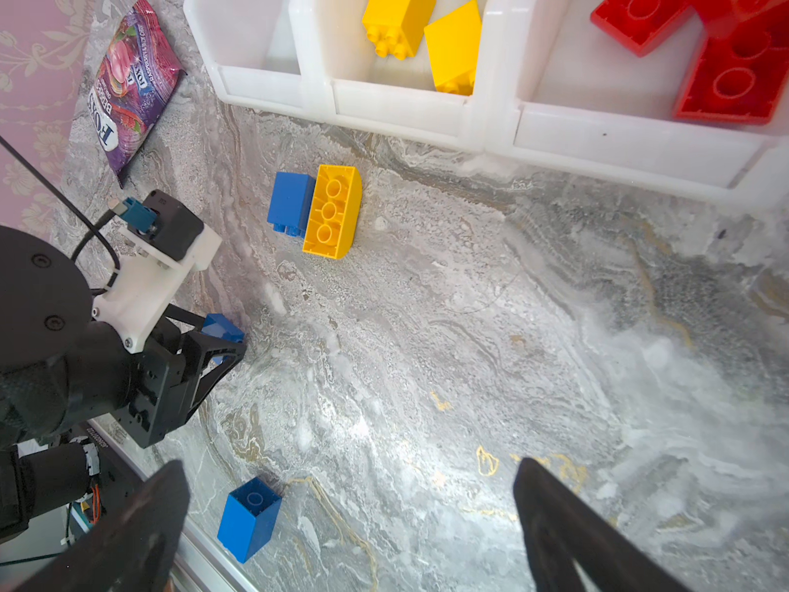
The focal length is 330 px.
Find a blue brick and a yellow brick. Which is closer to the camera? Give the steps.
Blue brick: at (251, 510), depth ≈ 26.6 cm
Yellow brick: at (396, 19), depth ≈ 21.9 cm
Compare the depths: 21.9 < 26.6
Answer: yellow brick
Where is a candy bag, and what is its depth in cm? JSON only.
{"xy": [129, 95], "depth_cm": 37.6}
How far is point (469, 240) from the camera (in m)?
0.224
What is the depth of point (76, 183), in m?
0.483
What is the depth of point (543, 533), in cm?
8.2
